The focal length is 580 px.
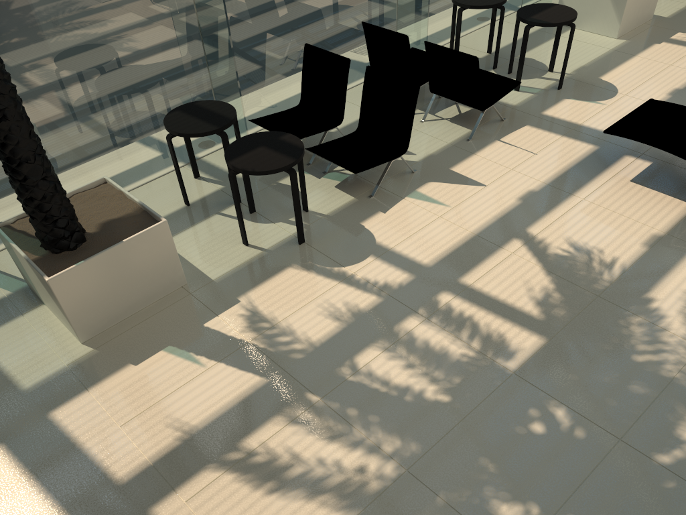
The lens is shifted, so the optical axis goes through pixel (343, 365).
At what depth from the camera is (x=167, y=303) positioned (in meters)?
4.88

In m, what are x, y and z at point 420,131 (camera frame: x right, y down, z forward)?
(0.88, -2.66, 6.64)

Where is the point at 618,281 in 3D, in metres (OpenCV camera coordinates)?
(2.25, -0.69, 4.78)

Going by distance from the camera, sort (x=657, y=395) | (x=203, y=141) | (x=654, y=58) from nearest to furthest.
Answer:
(x=657, y=395) < (x=203, y=141) < (x=654, y=58)

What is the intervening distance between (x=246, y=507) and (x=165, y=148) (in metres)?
4.24

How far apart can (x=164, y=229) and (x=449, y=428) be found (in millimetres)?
2673

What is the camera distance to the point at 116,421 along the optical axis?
161 inches

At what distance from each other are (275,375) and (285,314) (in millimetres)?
659

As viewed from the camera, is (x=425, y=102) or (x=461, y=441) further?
(x=425, y=102)

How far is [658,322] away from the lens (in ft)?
14.6

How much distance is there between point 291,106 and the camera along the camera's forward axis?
22.9 feet

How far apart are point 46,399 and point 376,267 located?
2799 millimetres

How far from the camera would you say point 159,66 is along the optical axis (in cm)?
563

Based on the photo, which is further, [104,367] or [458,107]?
[458,107]

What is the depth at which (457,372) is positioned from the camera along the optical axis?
4216mm

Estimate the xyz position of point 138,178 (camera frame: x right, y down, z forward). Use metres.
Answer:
(-2.13, -1.96, 6.08)

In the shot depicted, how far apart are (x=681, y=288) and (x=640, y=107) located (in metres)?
2.25

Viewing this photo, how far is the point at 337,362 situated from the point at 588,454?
1.81 metres

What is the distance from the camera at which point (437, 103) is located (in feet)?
23.2

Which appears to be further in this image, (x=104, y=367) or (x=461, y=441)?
(x=104, y=367)

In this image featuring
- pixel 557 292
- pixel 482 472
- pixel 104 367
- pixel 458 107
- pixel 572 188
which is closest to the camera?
pixel 482 472

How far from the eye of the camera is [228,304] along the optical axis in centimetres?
484

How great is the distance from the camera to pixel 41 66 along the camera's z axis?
494 centimetres
